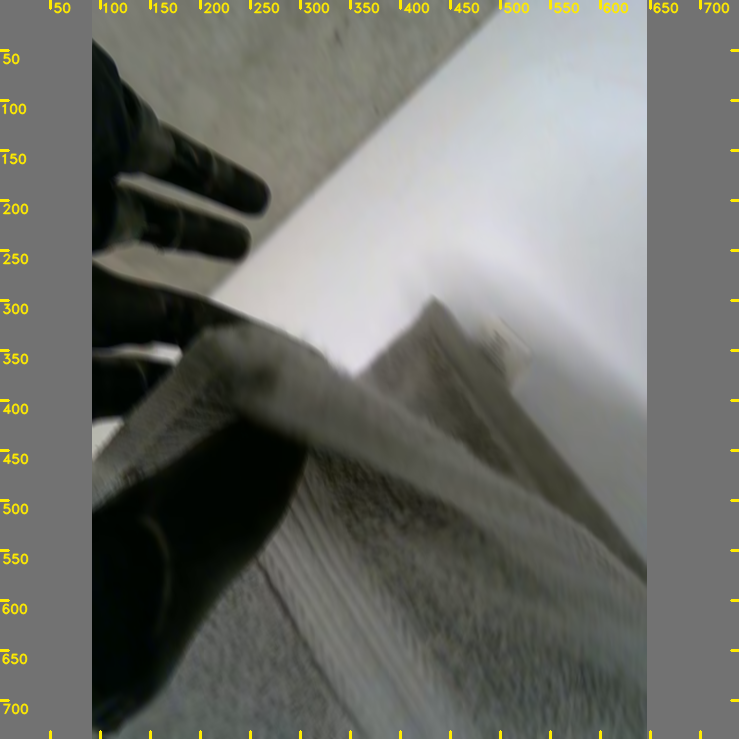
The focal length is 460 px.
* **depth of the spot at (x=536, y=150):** 14.8in.
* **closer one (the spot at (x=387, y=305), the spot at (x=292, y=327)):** The spot at (x=387, y=305).
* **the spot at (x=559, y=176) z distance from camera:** 13.7in.
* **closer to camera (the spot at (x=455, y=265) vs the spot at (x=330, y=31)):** The spot at (x=455, y=265).
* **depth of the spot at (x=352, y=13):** 20.1in.
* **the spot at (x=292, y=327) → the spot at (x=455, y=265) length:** 7.9in.
